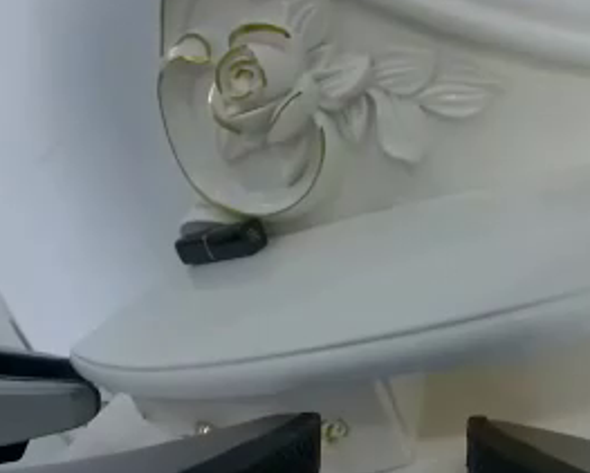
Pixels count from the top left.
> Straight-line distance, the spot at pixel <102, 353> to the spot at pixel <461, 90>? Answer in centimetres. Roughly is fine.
23 centimetres.
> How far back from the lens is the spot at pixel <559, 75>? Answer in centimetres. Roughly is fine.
13 centimetres.
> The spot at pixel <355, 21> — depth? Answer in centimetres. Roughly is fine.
17 centimetres.
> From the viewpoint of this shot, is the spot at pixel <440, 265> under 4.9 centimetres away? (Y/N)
N.
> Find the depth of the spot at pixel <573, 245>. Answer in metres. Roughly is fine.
0.09 metres.
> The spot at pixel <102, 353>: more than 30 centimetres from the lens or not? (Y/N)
N.
